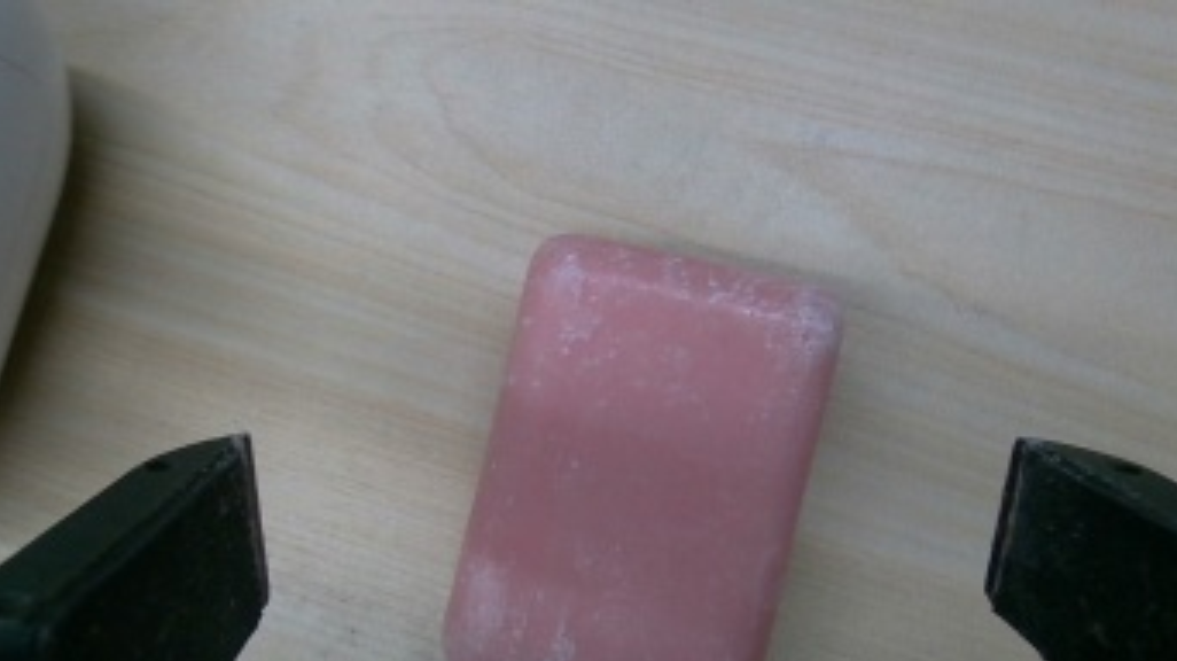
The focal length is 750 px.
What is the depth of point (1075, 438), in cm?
14.0
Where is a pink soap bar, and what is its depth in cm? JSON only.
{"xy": [672, 359], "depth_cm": 12.0}
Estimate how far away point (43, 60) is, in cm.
13.6
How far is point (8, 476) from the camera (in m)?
0.17
